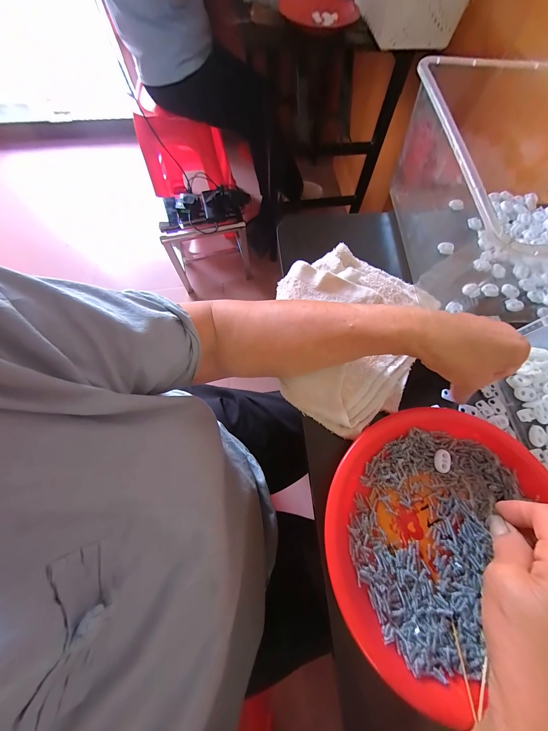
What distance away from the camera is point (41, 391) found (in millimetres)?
159

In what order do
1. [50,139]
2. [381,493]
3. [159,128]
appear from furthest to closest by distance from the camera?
[50,139] > [159,128] > [381,493]

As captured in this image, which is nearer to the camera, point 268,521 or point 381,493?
point 381,493

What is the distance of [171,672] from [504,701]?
19.3 centimetres

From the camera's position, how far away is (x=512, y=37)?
1.863 feet

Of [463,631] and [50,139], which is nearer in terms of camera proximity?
[463,631]

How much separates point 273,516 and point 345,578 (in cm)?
17.2

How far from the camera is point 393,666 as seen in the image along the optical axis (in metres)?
0.20

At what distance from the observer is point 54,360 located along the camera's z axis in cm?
16.7

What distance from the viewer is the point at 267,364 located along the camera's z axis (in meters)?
0.28

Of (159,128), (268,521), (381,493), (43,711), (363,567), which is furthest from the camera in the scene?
(159,128)

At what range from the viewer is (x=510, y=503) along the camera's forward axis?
204 millimetres

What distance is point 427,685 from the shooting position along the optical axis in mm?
199

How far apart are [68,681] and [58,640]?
3.0cm

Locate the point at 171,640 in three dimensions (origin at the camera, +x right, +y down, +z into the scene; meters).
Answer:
(-0.066, 0.181, 0.182)

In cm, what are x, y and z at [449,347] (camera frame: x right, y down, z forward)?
(15.2, -1.6, 21.5)

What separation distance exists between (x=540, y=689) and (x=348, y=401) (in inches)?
8.02

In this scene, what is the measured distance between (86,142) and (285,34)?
4.998 ft

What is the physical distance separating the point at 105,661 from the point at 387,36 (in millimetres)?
1102

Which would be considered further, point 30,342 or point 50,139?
point 50,139

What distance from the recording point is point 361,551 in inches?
9.42

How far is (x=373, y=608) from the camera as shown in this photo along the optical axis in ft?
0.74

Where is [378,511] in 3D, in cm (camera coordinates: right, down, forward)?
(10.5, 14.2, 25.4)
